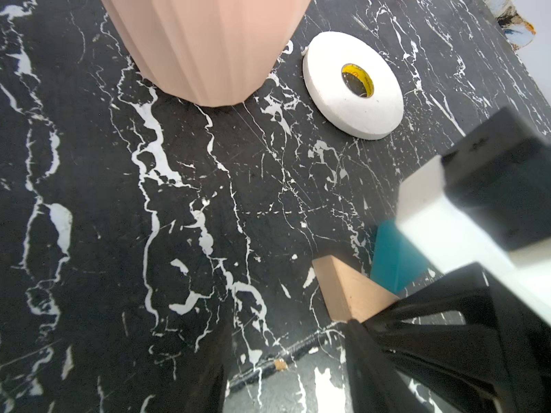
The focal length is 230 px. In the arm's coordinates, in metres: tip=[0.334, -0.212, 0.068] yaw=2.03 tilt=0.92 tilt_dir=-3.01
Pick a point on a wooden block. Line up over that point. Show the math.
Wooden block: pixel (355, 297)
Where the gripper would land: (254, 321)
Error right in the picture ≈ 0.054 m
Error up in the picture ≈ 0.012 m
Picture right, in the arm's axes = (cos(yaw), sin(yaw)) = (cos(2.03), sin(2.03)) = (-0.443, 0.896)
Picture up, in the arm's axes = (-sin(yaw), cos(yaw)) = (-0.896, -0.443)
Move = error right × picture right + error up × picture up = 0.054 × (-0.443, 0.896) + 0.012 × (-0.896, -0.443) = (-0.035, 0.043) m
Goal = tip + move = (0.334, -0.212) + (-0.035, 0.043) = (0.299, -0.169) m
Length of the move = √((-0.035)² + 0.043²) = 0.055 m
Lined up already (within 0.02 m)? 0.055 ≥ 0.02, so no
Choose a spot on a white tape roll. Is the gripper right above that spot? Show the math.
White tape roll: pixel (336, 56)
Where the gripper would land: (254, 321)
Error right in the picture ≈ 0.069 m
Error up in the picture ≈ 0.229 m
Picture right, in the arm's axes = (cos(yaw), sin(yaw)) = (cos(2.03), sin(2.03)) = (-0.443, 0.896)
Picture up, in the arm's axes = (-sin(yaw), cos(yaw)) = (-0.896, -0.443)
Move = error right × picture right + error up × picture up = 0.069 × (-0.443, 0.896) + 0.229 × (-0.896, -0.443) = (-0.236, -0.040) m
Goal = tip + move = (0.334, -0.212) + (-0.236, -0.040) = (0.098, -0.252) m
Length of the move = √((-0.236)² + (-0.040)²) = 0.239 m
Lined up (within 0.02 m)? 0.239 ≥ 0.02, so no
